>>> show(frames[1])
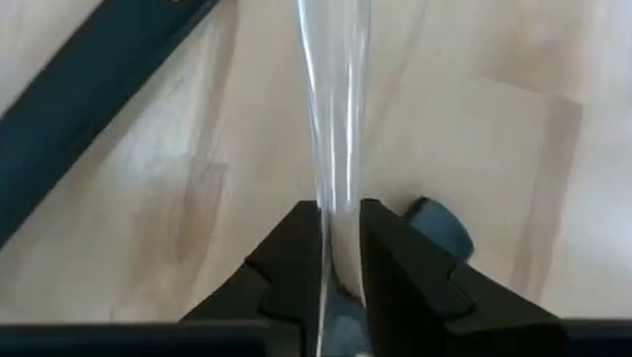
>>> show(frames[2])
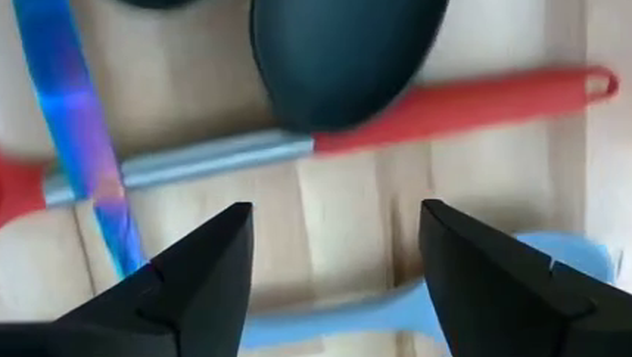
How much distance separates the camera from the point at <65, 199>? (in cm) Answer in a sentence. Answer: I'd estimate 17.9 cm.
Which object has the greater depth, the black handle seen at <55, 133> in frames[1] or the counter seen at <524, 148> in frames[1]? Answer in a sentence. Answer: The counter is the farther one.
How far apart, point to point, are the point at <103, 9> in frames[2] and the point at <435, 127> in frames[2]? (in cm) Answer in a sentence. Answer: The distance is about 13.5 cm.
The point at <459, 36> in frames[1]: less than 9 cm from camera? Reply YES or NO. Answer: NO.
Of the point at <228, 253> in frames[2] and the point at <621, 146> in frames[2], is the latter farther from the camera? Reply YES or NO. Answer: YES.
